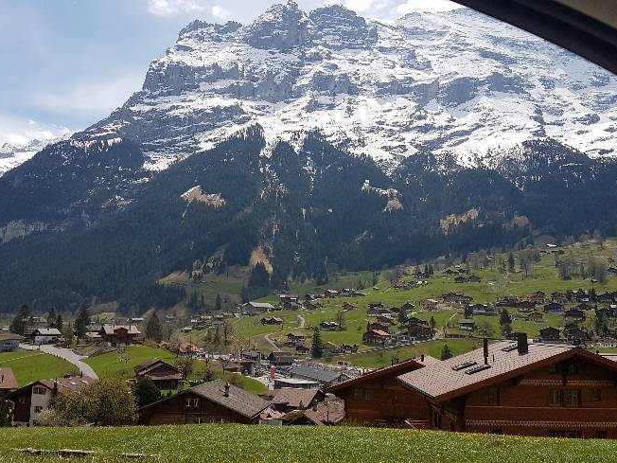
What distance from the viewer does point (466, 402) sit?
1229 inches

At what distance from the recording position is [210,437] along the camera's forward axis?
19570 millimetres

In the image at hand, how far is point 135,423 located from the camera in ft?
169

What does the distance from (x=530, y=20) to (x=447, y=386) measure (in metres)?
30.8

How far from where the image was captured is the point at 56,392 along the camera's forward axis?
62.0m

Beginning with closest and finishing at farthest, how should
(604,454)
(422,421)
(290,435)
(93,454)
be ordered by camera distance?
(93,454) → (604,454) → (290,435) → (422,421)

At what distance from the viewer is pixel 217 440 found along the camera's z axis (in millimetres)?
18722

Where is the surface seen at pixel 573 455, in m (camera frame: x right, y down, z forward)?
(7.27, 6.14, 17.01)

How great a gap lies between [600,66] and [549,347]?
34.5 m

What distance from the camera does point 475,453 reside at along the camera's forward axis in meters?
16.9

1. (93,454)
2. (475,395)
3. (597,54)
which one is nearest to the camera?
(597,54)

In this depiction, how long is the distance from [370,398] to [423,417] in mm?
3778

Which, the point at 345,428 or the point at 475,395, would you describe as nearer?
the point at 345,428

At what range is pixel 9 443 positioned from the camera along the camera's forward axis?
18.2m

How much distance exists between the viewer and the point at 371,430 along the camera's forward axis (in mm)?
22801

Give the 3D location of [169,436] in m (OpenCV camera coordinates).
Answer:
(-4.36, 6.46, 19.71)

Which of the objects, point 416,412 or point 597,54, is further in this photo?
point 416,412

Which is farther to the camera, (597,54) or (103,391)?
(103,391)

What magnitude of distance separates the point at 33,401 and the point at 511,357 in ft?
176

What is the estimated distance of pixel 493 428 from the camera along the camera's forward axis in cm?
3151

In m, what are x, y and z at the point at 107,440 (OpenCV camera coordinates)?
(-6.01, 6.25, 18.75)

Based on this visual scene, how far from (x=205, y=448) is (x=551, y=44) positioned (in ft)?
52.8

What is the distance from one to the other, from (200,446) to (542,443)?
10.5 meters
